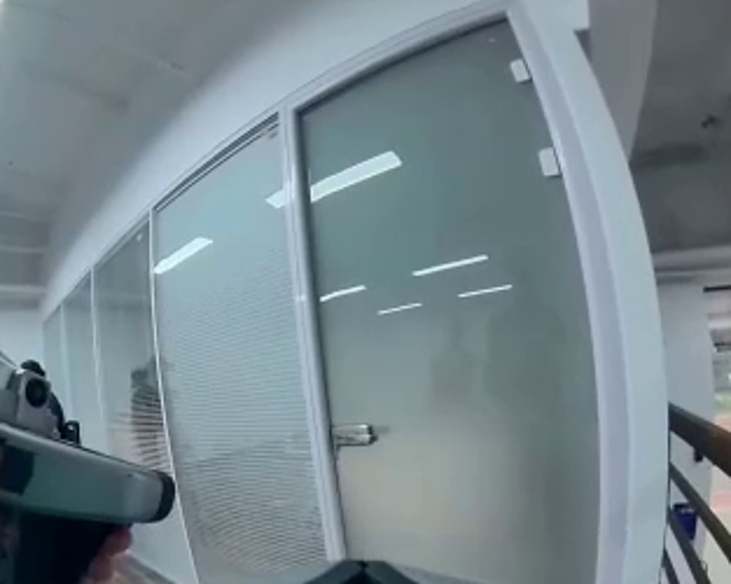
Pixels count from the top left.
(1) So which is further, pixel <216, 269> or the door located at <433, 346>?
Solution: Pixel <216, 269>.
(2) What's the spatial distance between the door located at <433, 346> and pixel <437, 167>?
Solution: Roughly 0.5 m.
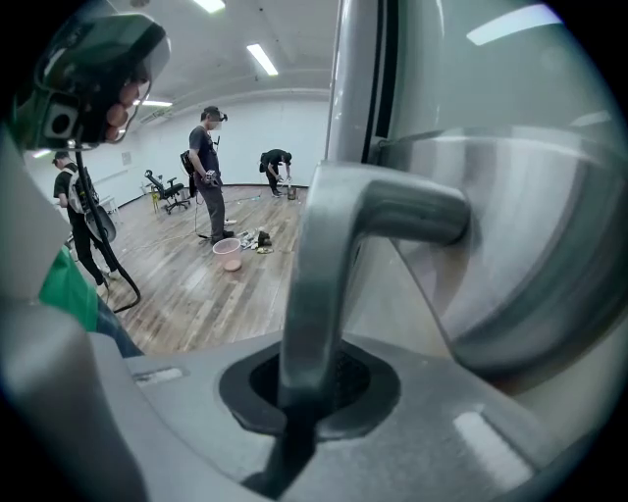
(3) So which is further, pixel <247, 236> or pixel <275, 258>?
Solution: Pixel <247, 236>.
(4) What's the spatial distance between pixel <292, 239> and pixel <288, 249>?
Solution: Roughly 0.2 m.
